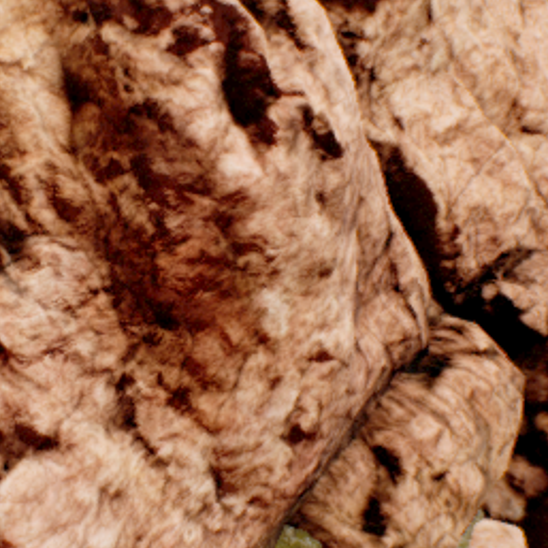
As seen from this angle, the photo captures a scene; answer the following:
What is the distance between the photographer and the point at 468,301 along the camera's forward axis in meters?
8.24

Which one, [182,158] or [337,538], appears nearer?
[182,158]

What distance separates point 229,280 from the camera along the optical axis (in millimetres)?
4914

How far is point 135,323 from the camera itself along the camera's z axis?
4860mm

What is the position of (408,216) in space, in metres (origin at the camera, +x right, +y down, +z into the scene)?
(1.29, -0.58, 7.55)

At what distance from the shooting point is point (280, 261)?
16.5 feet

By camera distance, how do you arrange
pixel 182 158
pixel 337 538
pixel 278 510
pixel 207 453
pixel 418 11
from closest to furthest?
pixel 182 158, pixel 207 453, pixel 278 510, pixel 337 538, pixel 418 11

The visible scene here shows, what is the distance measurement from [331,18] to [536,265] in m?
3.76

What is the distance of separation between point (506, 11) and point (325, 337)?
16.3 ft

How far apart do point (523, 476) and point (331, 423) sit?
2.60 m

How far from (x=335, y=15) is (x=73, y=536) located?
5281mm

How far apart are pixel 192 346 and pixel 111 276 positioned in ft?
2.68

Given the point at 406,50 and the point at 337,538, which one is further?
the point at 406,50

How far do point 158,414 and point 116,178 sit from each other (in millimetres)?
1801

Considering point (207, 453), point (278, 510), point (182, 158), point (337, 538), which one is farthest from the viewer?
point (337, 538)

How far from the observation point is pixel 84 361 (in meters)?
4.78

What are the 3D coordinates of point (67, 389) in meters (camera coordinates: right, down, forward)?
(-1.52, 0.85, 4.76)

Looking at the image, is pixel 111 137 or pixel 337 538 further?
pixel 337 538

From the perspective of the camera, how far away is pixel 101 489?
487 cm

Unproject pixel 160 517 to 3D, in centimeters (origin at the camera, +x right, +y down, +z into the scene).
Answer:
(-91, 192, 526)

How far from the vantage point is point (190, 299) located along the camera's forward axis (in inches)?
193

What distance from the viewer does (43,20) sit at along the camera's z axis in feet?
16.1

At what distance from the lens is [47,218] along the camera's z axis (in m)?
4.74
